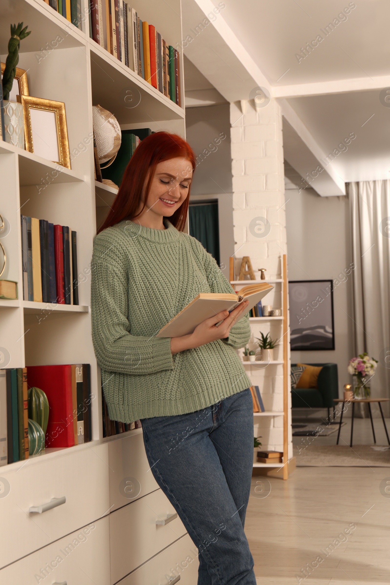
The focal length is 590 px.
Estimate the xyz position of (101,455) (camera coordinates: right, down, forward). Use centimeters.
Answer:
(-25, 43, 157)

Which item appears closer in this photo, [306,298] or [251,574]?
[251,574]

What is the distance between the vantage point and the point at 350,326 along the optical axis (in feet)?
26.4

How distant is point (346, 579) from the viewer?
93.6 inches

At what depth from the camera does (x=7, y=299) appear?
1.29 m

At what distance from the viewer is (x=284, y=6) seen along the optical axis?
3.37 metres

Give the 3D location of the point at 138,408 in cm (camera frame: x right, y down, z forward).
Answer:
(-14, 29, 149)

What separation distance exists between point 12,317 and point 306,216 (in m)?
7.39

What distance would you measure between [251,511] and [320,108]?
338cm

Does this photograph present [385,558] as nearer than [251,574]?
No

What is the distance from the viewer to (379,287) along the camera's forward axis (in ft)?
25.8

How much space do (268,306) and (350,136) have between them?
2482 millimetres

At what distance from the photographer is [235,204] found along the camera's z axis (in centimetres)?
446

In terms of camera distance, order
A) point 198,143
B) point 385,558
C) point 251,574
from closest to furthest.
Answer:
point 251,574 < point 385,558 < point 198,143

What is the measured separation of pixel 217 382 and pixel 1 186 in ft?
2.29

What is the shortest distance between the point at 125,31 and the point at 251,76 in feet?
7.34

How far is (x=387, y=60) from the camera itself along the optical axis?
163 inches

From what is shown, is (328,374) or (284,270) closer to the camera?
(284,270)

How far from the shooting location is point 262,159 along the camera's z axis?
175 inches

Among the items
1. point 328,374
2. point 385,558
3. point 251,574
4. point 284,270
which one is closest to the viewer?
point 251,574

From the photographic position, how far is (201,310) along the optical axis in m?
1.34

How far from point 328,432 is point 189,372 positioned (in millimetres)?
5406

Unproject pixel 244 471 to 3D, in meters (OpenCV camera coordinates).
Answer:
(0.13, 0.46, 1.53)
